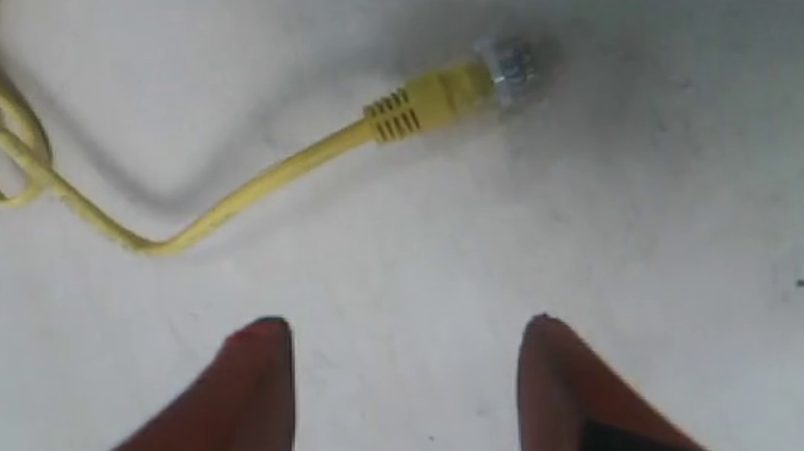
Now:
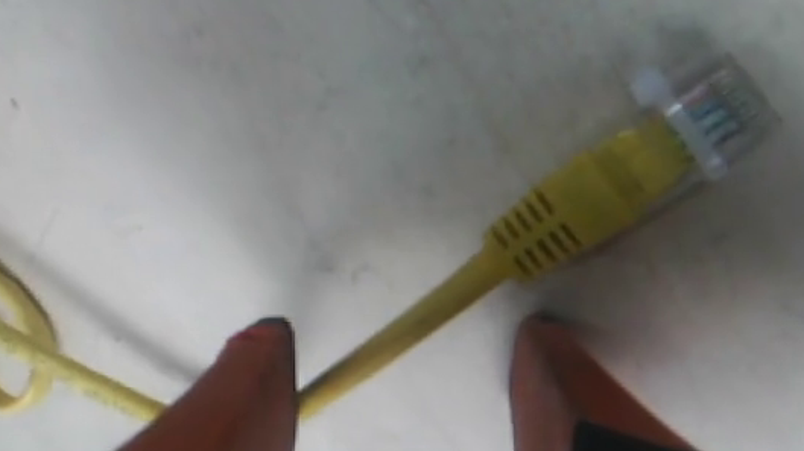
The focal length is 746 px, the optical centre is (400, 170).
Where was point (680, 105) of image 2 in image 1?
[496, 59]
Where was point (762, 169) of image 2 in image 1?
[532, 106]
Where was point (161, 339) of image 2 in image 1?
[132, 173]
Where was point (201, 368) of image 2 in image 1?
[155, 199]
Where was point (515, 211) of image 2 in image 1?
[386, 98]
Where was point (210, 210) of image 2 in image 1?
[192, 83]
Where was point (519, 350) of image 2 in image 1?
on the gripper
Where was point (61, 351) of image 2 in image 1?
[52, 174]
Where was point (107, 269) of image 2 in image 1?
[105, 116]
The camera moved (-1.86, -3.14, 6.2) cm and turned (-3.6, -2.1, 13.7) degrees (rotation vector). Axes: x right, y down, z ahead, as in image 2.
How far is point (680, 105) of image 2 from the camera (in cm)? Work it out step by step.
In image 1: (496, 59)
Lens distortion: small
Without the rotation = (496, 59) rotated by (3.6, 2.1, -13.7) degrees = (490, -13)
Shift in x = 490 - 680 = -190 px
Pixels from centre = 490 - 400 = 90 px
Depth = (focal length * move right - pixels from centre * move ahead) / shift = (746 * (-1.86) - 90 * 6.2) / (-190) = (-1387.56 - 558) / (-190) = -1945.56 / (-190) = 10.2 cm
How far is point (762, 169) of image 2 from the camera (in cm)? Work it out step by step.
In image 1: (532, 106)
Lens distortion: small
Without the rotation = (532, 106) rotated by (3.6, 2.1, -13.7) degrees = (537, 25)
Shift in x = 537 - 762 = -225 px
Pixels from centre = 537 - 400 = 137 px
Depth = (focal length * move right - pixels from centre * move ahead) / shift = (746 * (-1.86) - 137 * 6.2) / (-225) = (-1387.56 - 849.4) / (-225) = -2236.96 / (-225) = 9.9 cm
